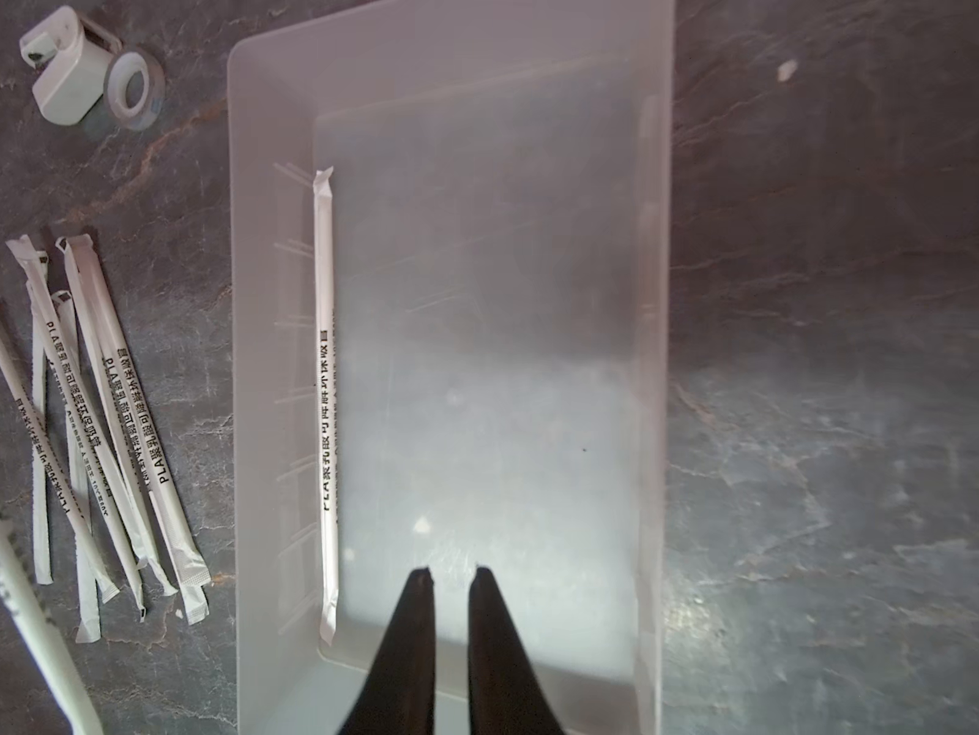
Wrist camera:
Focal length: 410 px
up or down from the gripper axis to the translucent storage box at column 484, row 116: up
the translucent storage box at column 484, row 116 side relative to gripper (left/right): right
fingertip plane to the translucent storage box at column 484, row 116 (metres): 0.16
